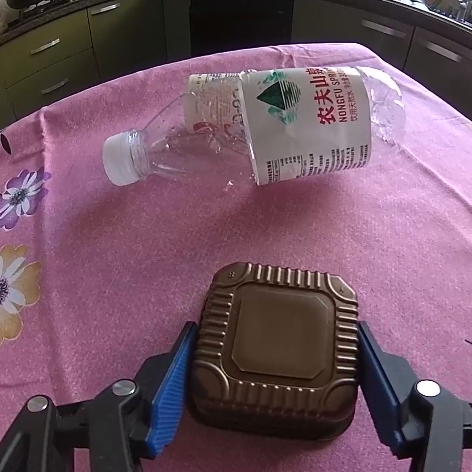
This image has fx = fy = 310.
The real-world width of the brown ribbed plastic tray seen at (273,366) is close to 0.055 meters.
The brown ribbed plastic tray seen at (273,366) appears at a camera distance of 0.097 meters.
